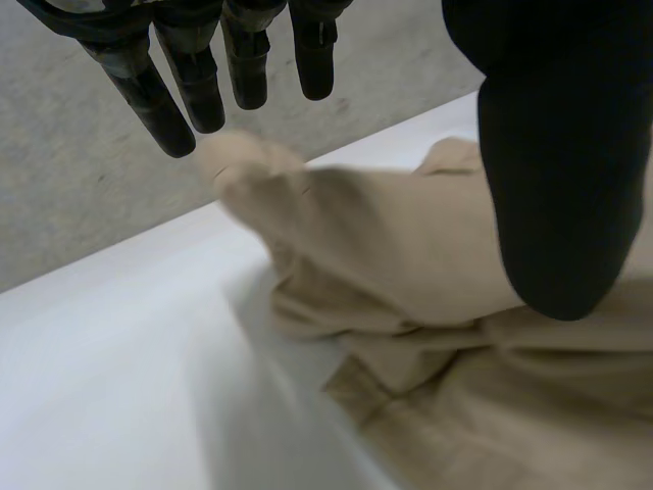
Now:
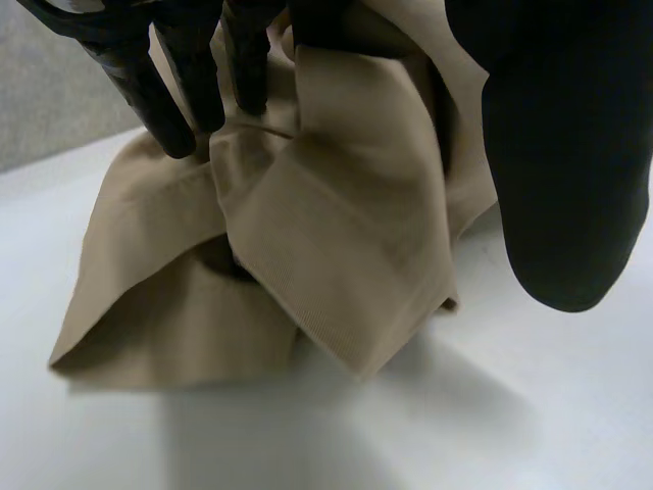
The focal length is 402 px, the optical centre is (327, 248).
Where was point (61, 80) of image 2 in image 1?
[165, 164]
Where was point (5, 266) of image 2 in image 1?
[124, 325]
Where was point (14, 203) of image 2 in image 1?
[128, 269]
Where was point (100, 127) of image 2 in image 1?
[193, 199]
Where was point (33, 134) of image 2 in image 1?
[141, 209]
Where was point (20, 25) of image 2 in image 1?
[138, 125]
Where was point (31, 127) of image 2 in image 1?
[140, 203]
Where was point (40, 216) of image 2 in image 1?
[148, 281]
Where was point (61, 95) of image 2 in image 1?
[164, 176]
